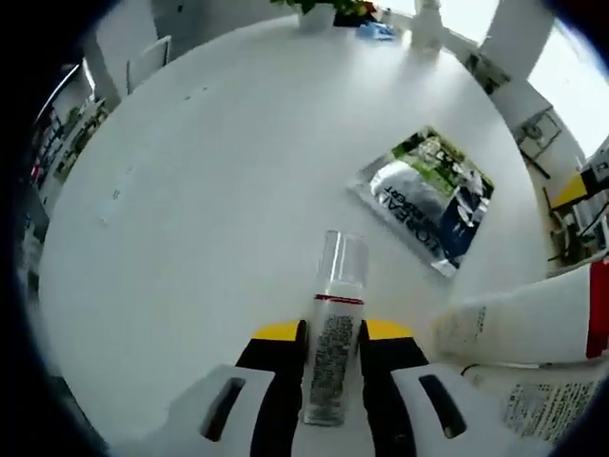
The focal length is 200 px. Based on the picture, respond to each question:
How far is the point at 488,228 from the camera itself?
0.517ft

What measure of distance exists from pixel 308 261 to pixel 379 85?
11.40 inches

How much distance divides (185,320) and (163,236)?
7.7cm

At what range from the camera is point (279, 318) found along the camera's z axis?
12.3 centimetres

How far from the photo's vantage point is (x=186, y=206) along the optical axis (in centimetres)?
15.0

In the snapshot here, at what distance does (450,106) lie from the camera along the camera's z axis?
0.817ft

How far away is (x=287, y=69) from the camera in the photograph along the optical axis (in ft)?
0.840

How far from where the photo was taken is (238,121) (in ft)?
0.631

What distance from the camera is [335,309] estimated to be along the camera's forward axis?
0.329ft

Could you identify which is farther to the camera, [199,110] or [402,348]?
[199,110]

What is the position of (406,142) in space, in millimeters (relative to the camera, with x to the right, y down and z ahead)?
(87, -98, 186)

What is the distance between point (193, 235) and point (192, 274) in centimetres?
3.3

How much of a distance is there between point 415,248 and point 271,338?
119mm

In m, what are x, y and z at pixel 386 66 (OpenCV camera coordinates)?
(0.128, -0.345, 0.291)

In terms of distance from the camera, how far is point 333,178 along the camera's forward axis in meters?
0.165

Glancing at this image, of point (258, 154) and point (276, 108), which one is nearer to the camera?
point (258, 154)

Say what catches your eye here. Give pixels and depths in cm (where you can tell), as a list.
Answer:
- table [208,191]: 15.6 cm
- white tubes [532,319]
- small clear-capped bottle [333,327]

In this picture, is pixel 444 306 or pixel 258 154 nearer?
pixel 444 306
